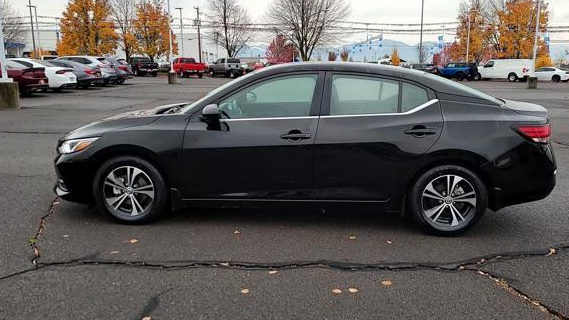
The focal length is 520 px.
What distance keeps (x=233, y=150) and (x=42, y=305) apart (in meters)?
2.06

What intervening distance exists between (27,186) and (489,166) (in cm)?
547

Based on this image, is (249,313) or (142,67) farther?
(142,67)

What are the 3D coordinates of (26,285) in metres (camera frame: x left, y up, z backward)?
(1.86, -0.90, -3.72)

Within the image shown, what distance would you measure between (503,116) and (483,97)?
0.94 ft

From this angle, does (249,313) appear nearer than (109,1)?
Yes

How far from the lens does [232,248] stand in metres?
4.44

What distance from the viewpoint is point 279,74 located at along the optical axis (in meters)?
4.91

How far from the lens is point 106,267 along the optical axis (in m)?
4.04

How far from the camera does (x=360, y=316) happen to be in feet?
10.7

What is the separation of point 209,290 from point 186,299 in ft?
0.63

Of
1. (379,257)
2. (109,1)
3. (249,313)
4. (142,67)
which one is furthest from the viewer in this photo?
(109,1)

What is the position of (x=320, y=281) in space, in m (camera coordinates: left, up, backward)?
(-0.27, -0.89, -3.78)

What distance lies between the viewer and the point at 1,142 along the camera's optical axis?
33.5ft

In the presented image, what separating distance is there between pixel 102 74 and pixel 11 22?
48.1m

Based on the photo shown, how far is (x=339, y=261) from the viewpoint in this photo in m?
4.16

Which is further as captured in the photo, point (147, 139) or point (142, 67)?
point (142, 67)

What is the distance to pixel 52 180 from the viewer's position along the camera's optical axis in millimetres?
6878

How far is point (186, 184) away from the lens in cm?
490

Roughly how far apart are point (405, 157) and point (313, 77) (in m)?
1.14

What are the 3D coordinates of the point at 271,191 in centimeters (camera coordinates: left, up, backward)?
(12, -30, -483)

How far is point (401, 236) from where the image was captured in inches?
188

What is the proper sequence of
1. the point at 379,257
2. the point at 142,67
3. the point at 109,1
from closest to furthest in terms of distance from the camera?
1. the point at 379,257
2. the point at 142,67
3. the point at 109,1
